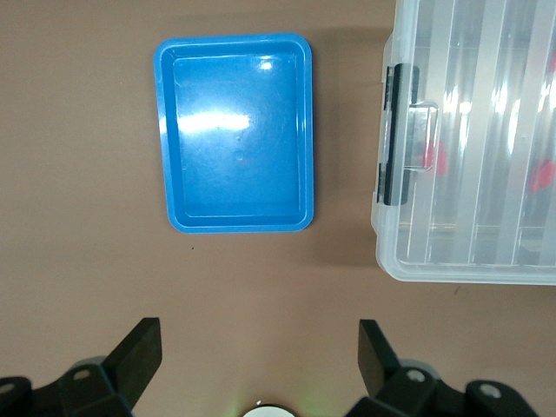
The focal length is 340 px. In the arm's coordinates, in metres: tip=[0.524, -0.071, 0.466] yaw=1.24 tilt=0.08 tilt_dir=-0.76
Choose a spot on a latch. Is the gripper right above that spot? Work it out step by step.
Latch: pixel (399, 129)
Where the gripper would land: (284, 204)
Gap right in the image: about 0.155 m
Gap up in the image: about 0.120 m
Image right, in the arm's axes = (cos(yaw), sin(yaw)) = (cos(1.24), sin(1.24)) = (0.325, 0.946)
Image up, in the arm's axes = (-sin(yaw), cos(yaw)) = (-0.946, 0.325)
Move = gap right * image right + gap up * image up = 0.155 * (0.325, 0.946) + 0.120 * (-0.946, 0.325) = (-0.063, 0.186) m
New position = tip + move = (0.524, -0.071) + (-0.063, 0.186) = (0.461, 0.115) m
Distance to move = sqrt((-0.063)^2 + 0.186^2) = 0.196 m
Lined up (within 0.02 m)? 0.196 >= 0.02, so no
